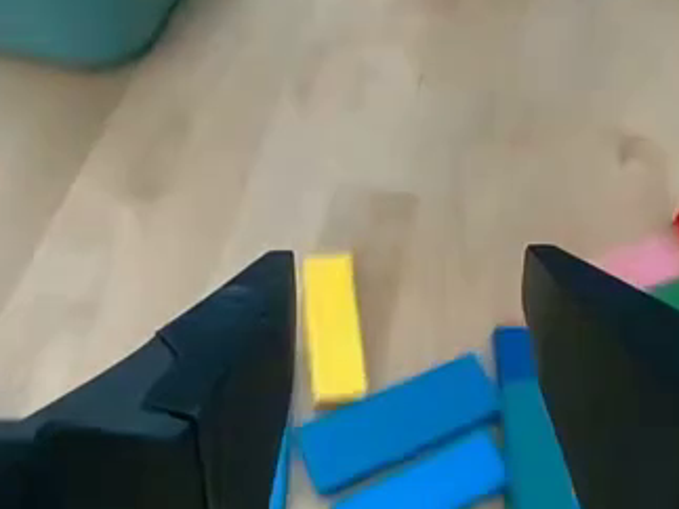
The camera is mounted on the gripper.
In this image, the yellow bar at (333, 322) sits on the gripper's left.
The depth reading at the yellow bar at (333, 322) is 32.2 centimetres.
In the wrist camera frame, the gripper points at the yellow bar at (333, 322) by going down.
